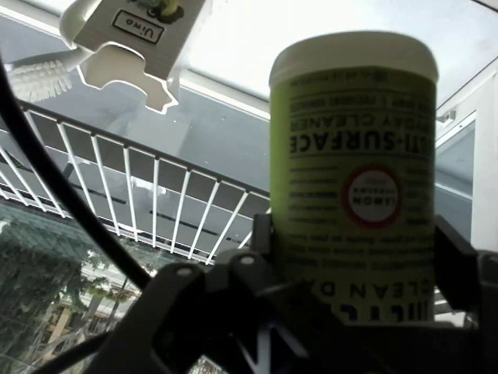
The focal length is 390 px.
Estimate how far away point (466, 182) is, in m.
0.621
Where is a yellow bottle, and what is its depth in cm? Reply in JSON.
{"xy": [353, 160], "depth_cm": 12.9}
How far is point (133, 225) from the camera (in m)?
0.481
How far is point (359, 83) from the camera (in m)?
0.129
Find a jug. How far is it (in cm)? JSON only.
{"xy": [158, 50], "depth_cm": 47.3}
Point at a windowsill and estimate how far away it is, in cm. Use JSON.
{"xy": [462, 48], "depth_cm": 53.0}
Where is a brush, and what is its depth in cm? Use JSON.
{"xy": [38, 80], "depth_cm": 41.3}
